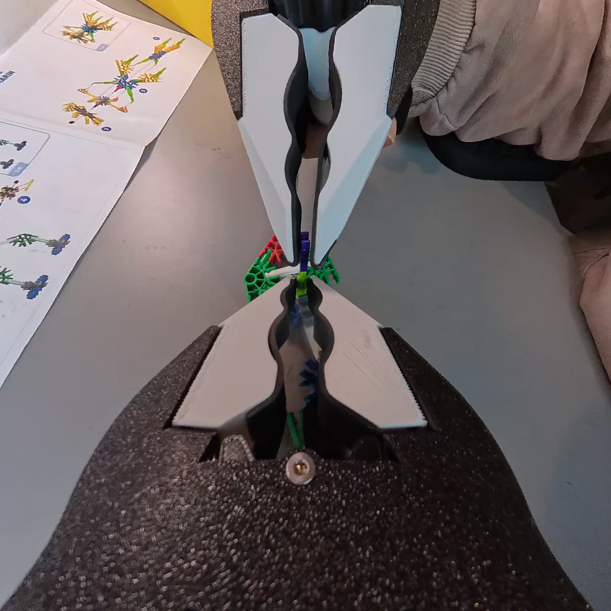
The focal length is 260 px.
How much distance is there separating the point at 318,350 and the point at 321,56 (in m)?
0.16

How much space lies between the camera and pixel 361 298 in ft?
0.63

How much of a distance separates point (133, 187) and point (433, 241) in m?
0.25

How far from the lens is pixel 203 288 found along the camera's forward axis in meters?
0.17

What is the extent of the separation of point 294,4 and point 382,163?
17.1 cm

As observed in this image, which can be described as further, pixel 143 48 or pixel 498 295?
pixel 143 48

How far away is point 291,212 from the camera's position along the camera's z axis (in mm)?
108

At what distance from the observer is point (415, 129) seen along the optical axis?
292 mm

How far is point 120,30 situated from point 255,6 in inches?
11.01

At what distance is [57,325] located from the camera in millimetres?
147

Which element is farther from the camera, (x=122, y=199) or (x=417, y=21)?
(x=122, y=199)

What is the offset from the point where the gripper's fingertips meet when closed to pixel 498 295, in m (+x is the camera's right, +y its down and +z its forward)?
(0.163, 0.006, 0.064)

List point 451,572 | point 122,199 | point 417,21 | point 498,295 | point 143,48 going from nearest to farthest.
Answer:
point 451,572 → point 417,21 → point 122,199 → point 498,295 → point 143,48

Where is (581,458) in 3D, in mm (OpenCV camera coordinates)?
(186, 103, 172)

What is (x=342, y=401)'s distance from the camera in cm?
6.9

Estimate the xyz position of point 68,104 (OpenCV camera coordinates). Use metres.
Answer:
(-0.196, -0.166, 0.212)

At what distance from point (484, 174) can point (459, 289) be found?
154mm

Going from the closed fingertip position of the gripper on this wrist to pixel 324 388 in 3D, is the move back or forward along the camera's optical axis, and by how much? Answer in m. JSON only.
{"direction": "back", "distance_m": 0.079}

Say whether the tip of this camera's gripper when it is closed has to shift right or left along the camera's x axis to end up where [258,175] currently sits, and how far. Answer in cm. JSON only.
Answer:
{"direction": "left", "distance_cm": 2.0}

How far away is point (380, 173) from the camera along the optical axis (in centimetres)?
25.1

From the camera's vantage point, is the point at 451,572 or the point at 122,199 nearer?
the point at 451,572

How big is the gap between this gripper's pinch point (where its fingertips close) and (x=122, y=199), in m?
0.15

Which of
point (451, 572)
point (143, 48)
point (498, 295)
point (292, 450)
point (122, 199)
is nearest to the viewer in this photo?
point (451, 572)

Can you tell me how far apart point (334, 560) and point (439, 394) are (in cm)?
4.8

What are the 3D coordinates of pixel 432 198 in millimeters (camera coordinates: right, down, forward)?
(124, -105, 251)

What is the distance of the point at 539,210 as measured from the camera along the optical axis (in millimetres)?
273

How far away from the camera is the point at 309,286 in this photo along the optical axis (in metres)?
0.13
